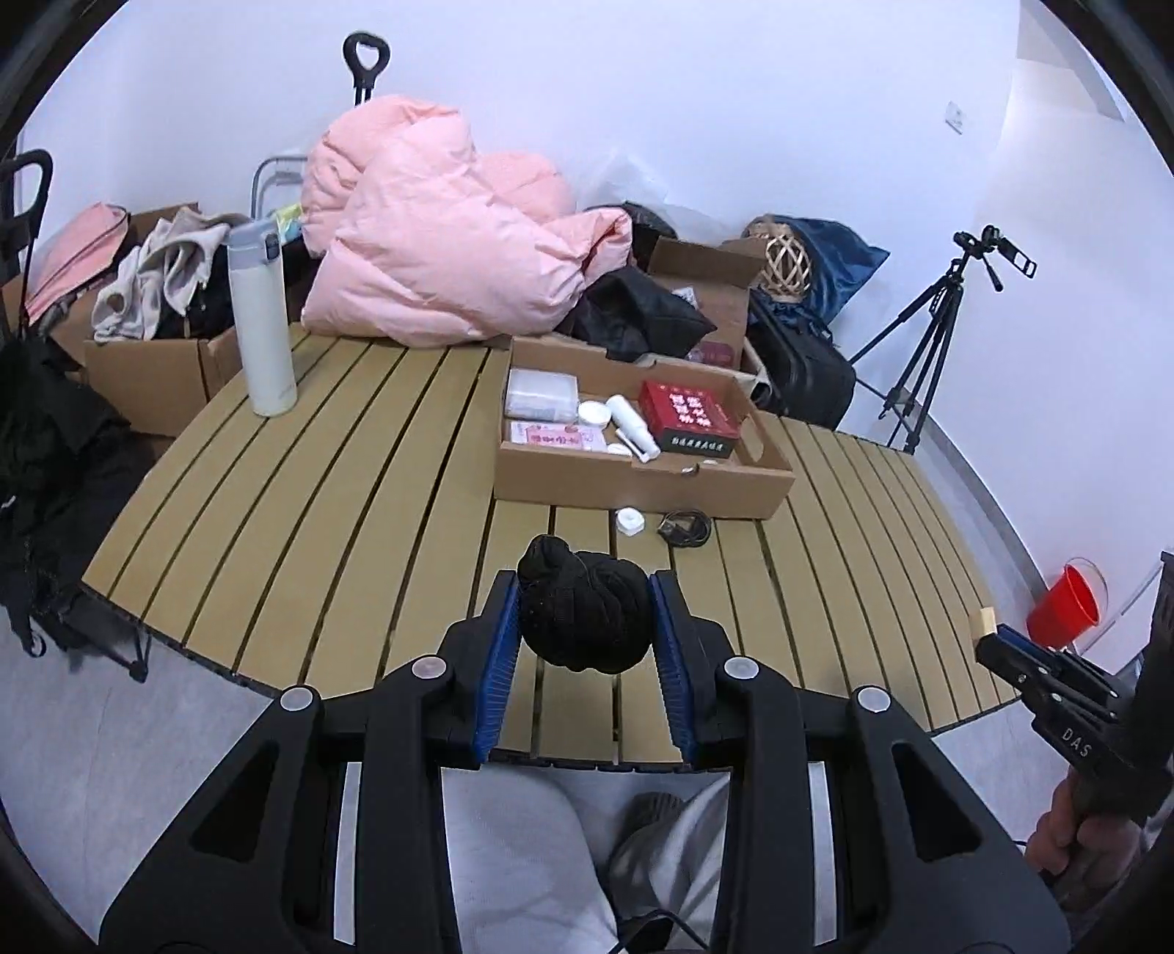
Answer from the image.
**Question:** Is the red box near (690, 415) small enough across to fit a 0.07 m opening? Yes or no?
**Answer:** No.

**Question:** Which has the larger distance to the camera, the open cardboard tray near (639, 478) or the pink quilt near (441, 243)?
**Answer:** The pink quilt.

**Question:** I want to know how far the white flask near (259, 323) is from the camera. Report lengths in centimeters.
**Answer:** 36.2 cm.

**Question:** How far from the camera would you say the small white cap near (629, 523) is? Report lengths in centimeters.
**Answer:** 42.8 cm.

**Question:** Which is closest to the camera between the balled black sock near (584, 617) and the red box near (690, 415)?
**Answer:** The balled black sock.

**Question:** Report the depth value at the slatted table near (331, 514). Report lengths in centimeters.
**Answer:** 36.6 cm.

